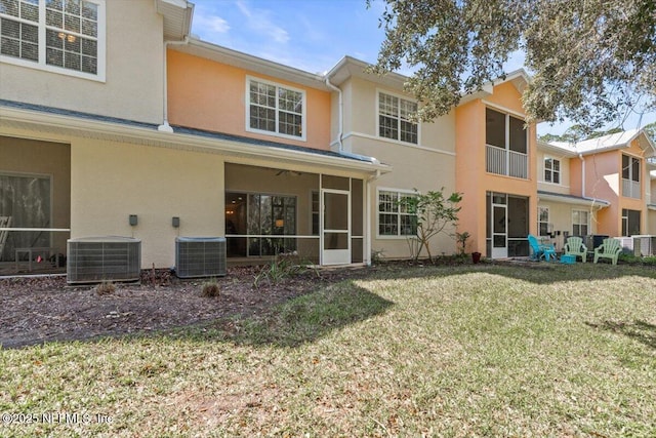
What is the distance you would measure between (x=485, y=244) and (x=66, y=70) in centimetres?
1461

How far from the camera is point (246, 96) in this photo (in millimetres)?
10805

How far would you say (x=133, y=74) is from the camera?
8328 millimetres

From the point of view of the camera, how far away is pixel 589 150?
1939cm

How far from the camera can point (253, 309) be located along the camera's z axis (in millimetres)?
5094

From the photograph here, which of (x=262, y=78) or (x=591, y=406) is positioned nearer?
(x=591, y=406)

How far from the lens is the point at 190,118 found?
9.99 m

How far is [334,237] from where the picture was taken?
10.7 metres

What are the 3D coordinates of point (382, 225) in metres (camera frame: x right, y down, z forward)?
(2.05, 0.23, 12.08)

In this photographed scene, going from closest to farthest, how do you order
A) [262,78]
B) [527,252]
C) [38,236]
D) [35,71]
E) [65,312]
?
[65,312], [35,71], [38,236], [262,78], [527,252]

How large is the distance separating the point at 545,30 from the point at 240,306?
7.36 meters

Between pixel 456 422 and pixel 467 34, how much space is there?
6817 millimetres

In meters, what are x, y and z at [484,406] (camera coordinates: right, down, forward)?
(1.33, 1.59, 2.75)

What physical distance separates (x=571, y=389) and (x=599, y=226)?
884 inches

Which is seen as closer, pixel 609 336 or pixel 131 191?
pixel 609 336

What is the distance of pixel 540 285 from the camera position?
306 inches

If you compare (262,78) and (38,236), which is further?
(262,78)

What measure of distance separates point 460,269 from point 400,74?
23.5 feet

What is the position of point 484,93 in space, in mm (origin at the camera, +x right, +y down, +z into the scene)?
(6137, -4910, 12680)

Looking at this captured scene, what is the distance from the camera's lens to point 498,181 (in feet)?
44.8

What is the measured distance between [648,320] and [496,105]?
10.5 m

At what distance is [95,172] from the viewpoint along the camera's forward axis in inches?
289

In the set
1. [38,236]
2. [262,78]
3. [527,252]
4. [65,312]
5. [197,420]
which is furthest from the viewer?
[527,252]
